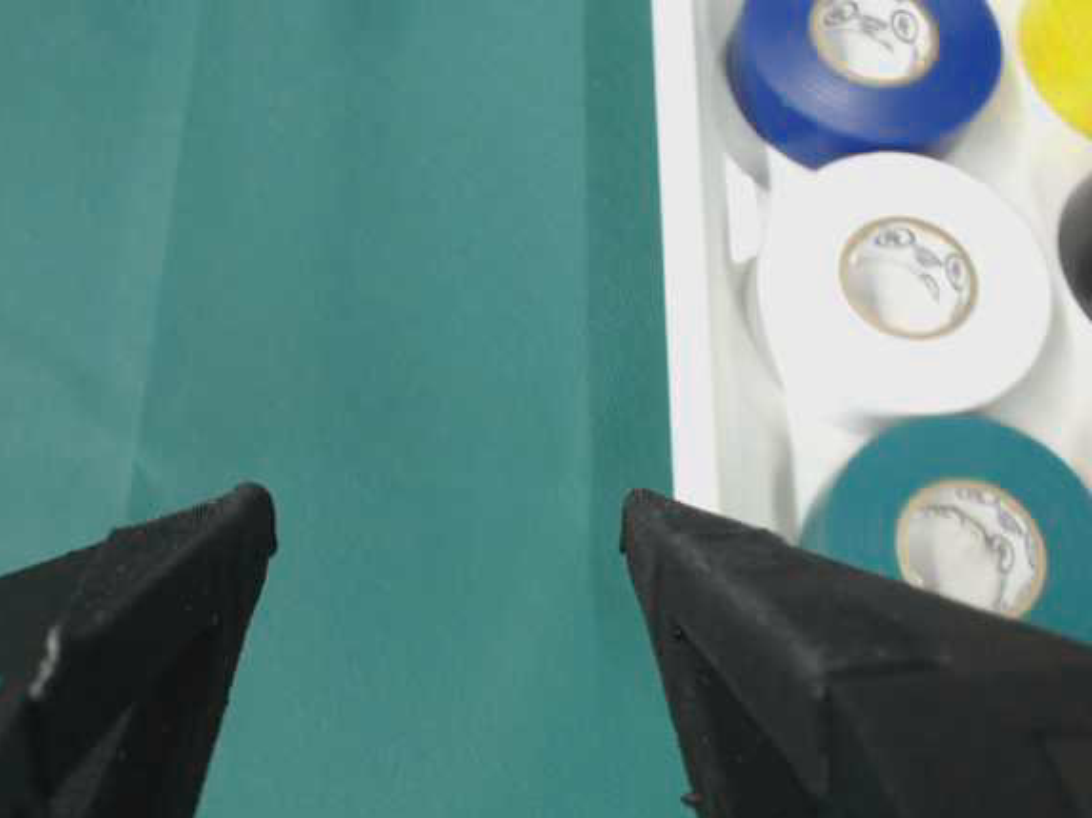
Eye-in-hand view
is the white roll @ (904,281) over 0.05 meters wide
yes
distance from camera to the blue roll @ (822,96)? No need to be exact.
roughly 34 centimeters
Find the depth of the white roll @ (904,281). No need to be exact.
roughly 34 centimeters
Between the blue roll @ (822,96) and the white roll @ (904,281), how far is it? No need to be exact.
roughly 6 centimeters
